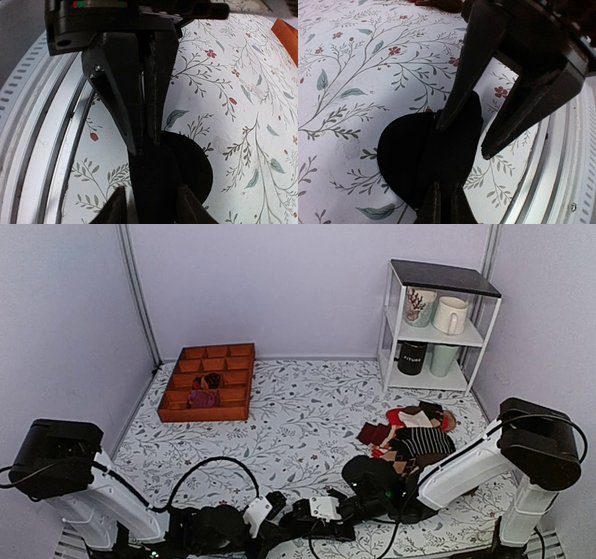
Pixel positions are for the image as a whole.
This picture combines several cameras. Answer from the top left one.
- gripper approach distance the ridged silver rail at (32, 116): 52 millimeters
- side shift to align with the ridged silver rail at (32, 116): 118 millimeters left
